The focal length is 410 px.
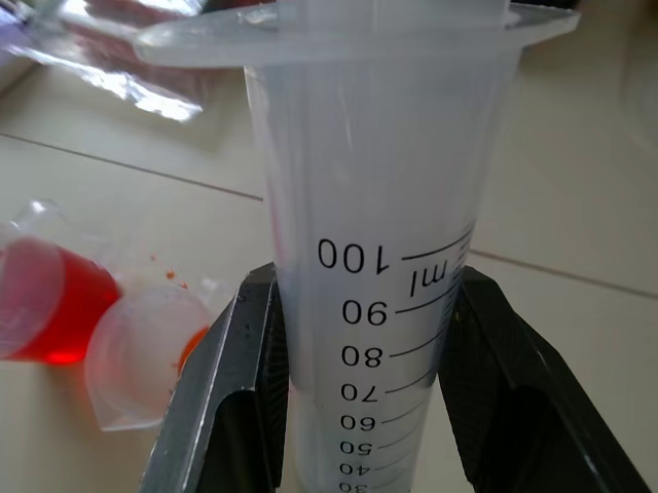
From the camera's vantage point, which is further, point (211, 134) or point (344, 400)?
point (211, 134)

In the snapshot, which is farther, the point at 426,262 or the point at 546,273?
the point at 546,273

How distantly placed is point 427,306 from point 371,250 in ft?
0.05

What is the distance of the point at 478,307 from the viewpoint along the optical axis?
6.9 centimetres

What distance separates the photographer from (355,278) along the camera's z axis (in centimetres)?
6.1

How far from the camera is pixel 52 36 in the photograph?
0.42 m

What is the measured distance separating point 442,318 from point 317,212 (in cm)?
3.0

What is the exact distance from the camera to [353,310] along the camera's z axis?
2.55 inches

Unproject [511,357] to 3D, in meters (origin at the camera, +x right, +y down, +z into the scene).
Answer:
(0.028, 0.016, 0.060)

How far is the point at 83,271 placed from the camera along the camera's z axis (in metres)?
0.28

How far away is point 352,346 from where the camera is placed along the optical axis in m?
0.07

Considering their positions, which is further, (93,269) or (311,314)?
(93,269)

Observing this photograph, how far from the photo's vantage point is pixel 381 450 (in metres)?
0.09

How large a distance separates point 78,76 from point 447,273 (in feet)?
1.63

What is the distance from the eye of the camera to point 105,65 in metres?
0.40

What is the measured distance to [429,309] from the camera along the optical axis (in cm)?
6.6

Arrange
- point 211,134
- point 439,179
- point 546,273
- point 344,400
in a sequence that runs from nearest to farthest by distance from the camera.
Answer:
1. point 439,179
2. point 344,400
3. point 546,273
4. point 211,134

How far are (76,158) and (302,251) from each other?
412 mm

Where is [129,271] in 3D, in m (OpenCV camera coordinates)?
(-0.156, 0.020, 0.324)

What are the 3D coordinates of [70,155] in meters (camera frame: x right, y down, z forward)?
(-0.247, -0.089, 0.394)

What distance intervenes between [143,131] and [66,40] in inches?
5.83

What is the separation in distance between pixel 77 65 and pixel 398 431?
485 mm

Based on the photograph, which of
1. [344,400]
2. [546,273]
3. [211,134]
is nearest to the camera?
[344,400]
